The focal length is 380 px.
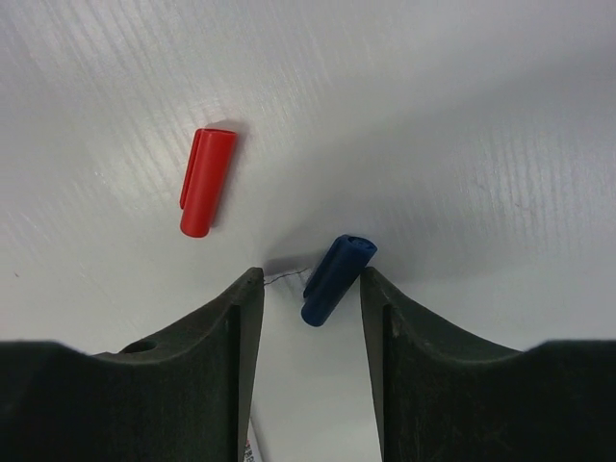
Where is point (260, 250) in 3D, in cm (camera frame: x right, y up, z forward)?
(-2.1, -0.6, 15.0)

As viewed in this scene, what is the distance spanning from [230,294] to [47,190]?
94 millimetres

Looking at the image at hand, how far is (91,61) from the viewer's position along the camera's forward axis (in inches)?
4.95

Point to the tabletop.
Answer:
(433, 115)

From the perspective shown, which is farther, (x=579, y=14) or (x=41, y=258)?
(x=41, y=258)

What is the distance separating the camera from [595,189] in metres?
0.128

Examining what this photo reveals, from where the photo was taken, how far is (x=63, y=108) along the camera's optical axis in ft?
0.437

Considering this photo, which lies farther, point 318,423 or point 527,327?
point 318,423

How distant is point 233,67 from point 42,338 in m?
0.160

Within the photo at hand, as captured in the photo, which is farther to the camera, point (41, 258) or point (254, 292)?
point (41, 258)

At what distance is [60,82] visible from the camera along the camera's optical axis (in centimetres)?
12.9

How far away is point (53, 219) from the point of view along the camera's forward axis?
0.153 metres

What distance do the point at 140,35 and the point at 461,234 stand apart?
0.129m

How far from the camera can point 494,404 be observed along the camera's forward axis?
0.145 feet

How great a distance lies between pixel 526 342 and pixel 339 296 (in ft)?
0.268

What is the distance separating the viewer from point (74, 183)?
14.5 cm

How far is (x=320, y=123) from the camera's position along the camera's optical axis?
0.419 feet

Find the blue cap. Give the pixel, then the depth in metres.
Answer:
(336, 279), 0.146 metres

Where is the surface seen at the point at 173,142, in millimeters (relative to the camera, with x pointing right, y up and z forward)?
(-50, 33, 135)
